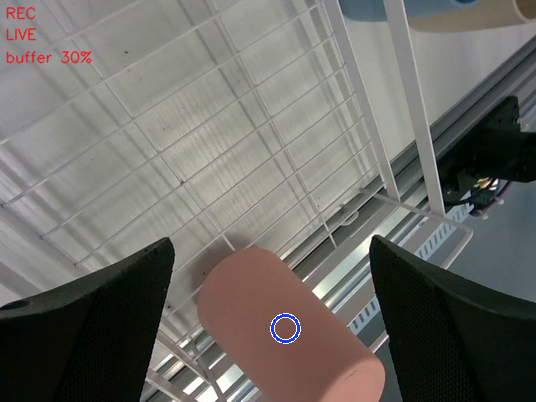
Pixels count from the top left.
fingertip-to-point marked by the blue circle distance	8.8 cm
